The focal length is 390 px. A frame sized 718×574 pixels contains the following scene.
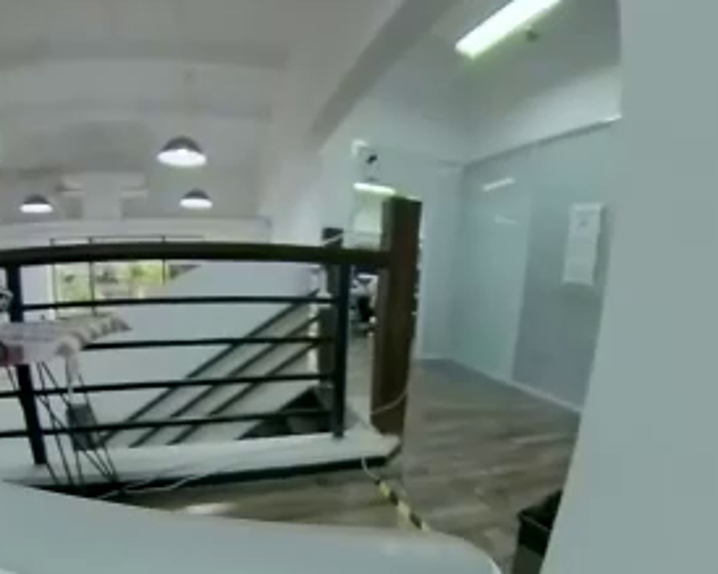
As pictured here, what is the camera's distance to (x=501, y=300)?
398.6cm

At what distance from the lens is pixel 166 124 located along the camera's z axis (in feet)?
18.918

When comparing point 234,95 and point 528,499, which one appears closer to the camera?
point 528,499

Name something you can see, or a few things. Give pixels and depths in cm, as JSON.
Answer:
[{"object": "black railing", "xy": [339, 339], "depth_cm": 184.4}]

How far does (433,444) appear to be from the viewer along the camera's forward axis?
209.8cm

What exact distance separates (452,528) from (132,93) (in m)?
5.981

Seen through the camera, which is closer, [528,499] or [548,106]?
[528,499]

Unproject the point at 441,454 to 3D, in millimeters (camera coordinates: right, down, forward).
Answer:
(444, 882, 1942)

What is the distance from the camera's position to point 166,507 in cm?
132.2

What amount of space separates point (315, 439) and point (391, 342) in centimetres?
61.0

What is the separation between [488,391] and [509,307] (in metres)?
0.955

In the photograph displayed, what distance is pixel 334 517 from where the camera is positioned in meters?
1.324

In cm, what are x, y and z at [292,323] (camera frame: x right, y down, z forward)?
(-51.9, 27.3, 307.4)

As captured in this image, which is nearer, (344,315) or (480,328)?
(344,315)

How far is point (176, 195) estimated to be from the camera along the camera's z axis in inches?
287.91

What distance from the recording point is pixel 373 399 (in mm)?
1959

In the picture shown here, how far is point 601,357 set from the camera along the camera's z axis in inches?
28.39

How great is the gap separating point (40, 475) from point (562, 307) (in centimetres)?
369.4
